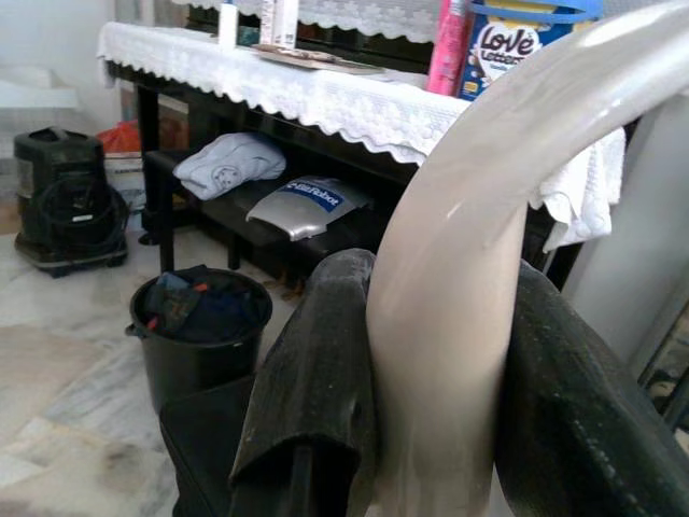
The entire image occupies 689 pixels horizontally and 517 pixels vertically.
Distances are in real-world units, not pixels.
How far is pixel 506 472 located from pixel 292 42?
1126mm

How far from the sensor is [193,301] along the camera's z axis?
920 mm

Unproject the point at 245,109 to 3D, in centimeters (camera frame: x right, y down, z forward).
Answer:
(-22.7, -31.9, 98.2)

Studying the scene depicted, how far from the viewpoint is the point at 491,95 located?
65mm

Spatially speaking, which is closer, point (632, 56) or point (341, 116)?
point (632, 56)

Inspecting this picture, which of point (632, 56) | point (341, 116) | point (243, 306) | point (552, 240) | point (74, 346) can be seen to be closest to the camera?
point (632, 56)

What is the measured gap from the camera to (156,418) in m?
0.965

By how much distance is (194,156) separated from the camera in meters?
1.041

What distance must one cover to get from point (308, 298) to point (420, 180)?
0.026 m

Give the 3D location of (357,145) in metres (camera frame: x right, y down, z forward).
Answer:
(0.020, -0.195, 0.811)

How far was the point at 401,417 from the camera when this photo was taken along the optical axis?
0.205ft

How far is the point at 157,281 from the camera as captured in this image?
0.963 m

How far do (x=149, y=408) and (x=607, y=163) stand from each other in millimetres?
1024

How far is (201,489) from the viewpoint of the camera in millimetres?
610

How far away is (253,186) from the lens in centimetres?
103.2

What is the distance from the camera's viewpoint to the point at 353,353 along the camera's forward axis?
0.200 ft

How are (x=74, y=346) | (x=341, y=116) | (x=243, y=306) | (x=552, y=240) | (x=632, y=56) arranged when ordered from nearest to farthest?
(x=632, y=56), (x=552, y=240), (x=341, y=116), (x=243, y=306), (x=74, y=346)

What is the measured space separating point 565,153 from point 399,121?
717 mm

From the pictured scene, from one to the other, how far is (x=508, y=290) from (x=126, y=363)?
1208mm

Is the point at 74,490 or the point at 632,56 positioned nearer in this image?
the point at 632,56

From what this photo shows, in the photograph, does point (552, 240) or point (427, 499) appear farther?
point (552, 240)

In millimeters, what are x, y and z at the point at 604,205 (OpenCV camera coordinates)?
(359, -64, 609)

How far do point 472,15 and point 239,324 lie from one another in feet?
2.369
